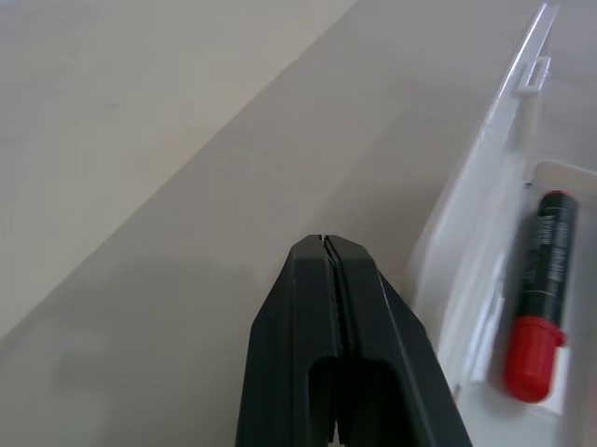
Let me check the distance from the spot at pixel x=340, y=329 to the spot at pixel x=548, y=416. [m] Round it. Reply in plain English.
Answer: Close to 0.13 m.
quick q: the spot at pixel x=115, y=233 under 0.088 m from the cam? Write 1 for yes and 0 for no.
Answer: 0
Which is further off, the spot at pixel x=508, y=398 or the spot at pixel x=340, y=329? Reply in plain English.
Answer: The spot at pixel x=508, y=398 sits farther back.
